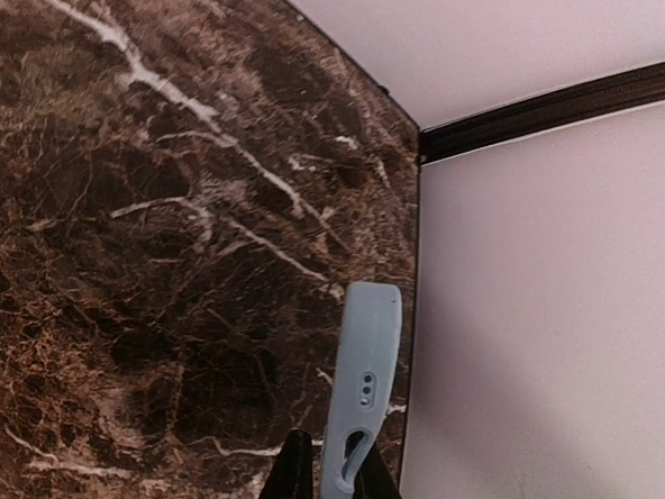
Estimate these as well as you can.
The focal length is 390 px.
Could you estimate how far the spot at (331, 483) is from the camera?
It's roughly 6.6 centimeters from the lens.
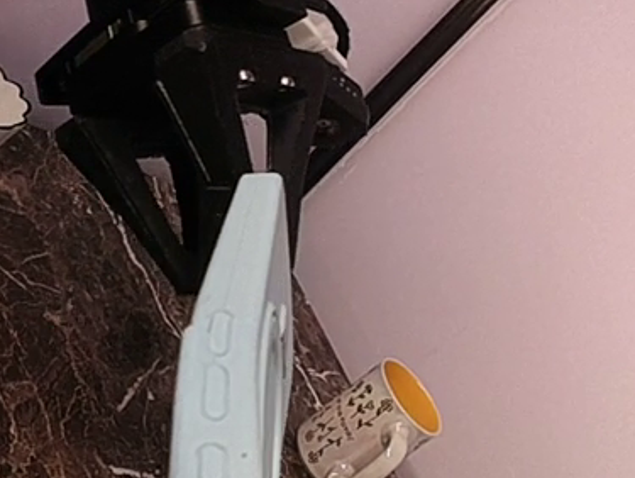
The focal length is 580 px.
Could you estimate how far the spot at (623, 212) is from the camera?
It's roughly 63.4 centimeters from the lens.
